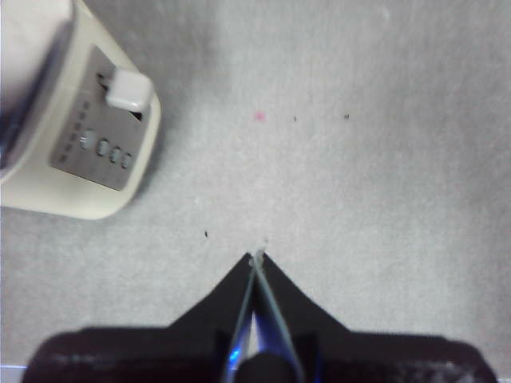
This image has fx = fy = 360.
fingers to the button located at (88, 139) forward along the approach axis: 12.6 centimetres
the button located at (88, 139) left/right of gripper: left
